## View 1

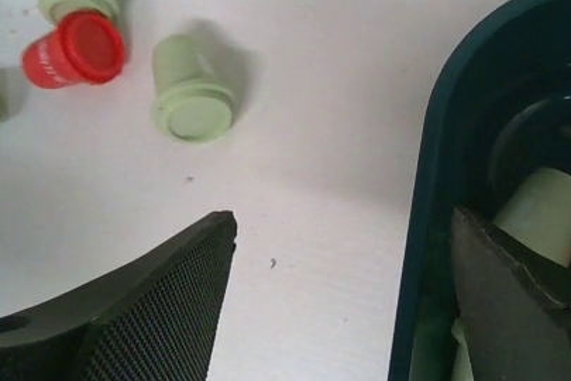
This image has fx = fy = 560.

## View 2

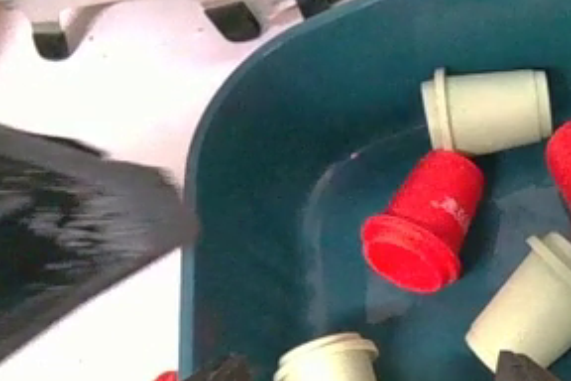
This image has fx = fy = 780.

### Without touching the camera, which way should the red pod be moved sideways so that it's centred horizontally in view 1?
right

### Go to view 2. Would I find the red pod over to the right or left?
right

